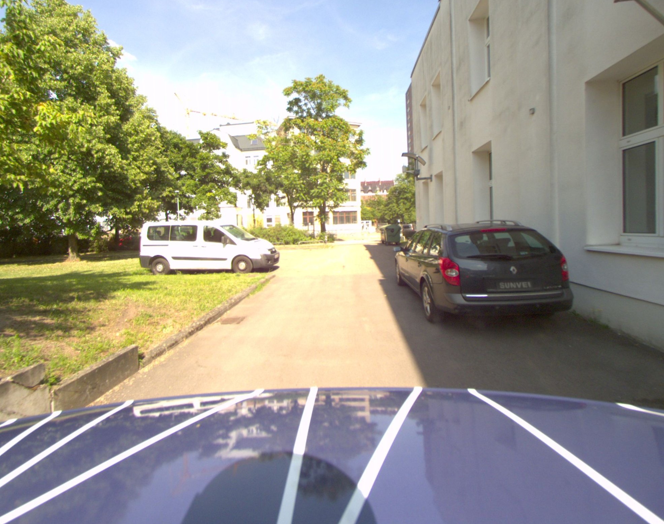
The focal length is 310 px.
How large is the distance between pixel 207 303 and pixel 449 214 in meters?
7.59

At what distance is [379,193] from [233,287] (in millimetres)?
71887

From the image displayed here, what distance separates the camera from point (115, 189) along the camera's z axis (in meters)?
14.7

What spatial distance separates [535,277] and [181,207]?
2729cm

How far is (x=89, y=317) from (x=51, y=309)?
0.80 metres

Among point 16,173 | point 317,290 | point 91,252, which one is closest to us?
point 16,173

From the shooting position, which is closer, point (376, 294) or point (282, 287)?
point (376, 294)

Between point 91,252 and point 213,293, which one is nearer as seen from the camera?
point 213,293

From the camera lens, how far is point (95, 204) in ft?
45.5

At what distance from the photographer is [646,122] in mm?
4312

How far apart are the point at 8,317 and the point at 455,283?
247 inches

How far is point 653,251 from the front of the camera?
396cm

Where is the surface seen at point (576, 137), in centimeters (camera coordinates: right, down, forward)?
(342, -175, 439)

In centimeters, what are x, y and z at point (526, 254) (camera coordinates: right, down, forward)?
(285, -13, 474)

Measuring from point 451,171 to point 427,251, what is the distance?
5.35m

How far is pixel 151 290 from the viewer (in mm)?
7588

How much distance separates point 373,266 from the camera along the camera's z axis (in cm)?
1232

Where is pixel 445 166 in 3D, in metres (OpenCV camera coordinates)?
(3.67, -3.15, 10.04)

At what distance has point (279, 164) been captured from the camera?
3364 centimetres

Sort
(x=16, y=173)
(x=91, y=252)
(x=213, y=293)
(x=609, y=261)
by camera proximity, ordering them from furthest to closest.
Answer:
(x=91, y=252)
(x=213, y=293)
(x=609, y=261)
(x=16, y=173)

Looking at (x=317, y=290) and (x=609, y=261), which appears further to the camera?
(x=317, y=290)

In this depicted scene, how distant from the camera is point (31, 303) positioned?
5291 mm

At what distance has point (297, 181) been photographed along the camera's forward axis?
2497 cm
